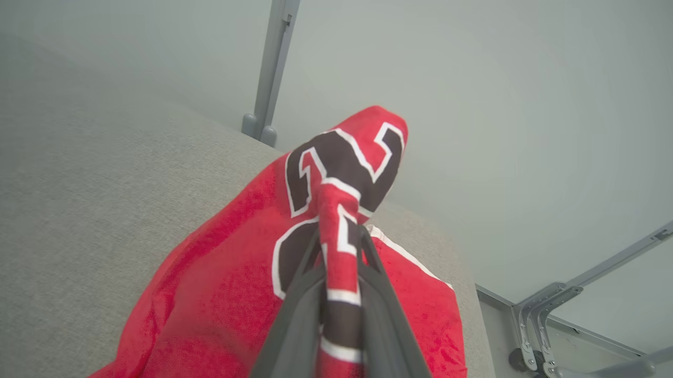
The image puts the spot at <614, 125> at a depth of 0.50 m.
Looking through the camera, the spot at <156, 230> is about 0.24 m away.
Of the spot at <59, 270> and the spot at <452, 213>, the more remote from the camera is the spot at <452, 213>.
